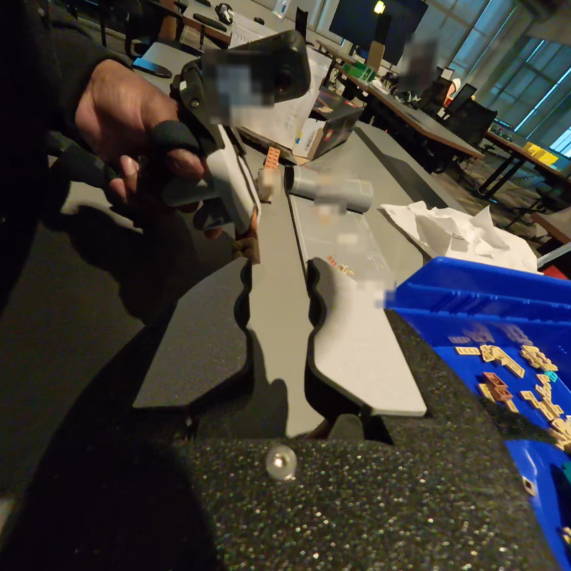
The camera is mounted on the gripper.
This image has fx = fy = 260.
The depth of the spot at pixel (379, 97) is 263.4 cm.
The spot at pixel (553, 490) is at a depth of 21.4 cm.
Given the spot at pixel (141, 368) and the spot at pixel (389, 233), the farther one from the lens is the spot at pixel (389, 233).
